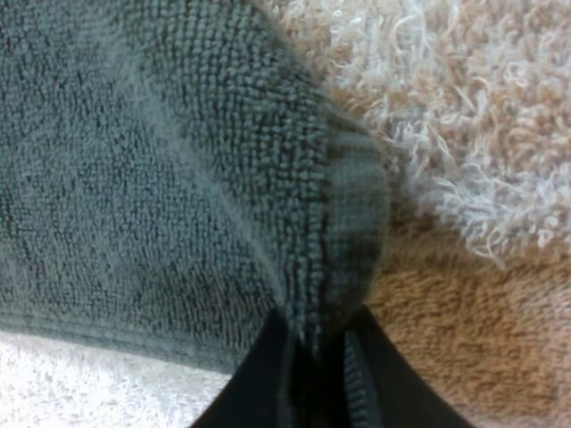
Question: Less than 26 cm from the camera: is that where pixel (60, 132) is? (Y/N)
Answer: Y

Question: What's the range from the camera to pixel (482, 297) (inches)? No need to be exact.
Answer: Estimated at 5 in.

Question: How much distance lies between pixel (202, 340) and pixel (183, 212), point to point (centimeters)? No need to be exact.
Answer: About 4 cm, straight-line.

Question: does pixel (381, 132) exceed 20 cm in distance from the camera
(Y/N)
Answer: N

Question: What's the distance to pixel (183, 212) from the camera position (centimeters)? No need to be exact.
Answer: That's 14 cm.

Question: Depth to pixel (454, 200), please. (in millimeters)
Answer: Its depth is about 136 mm.

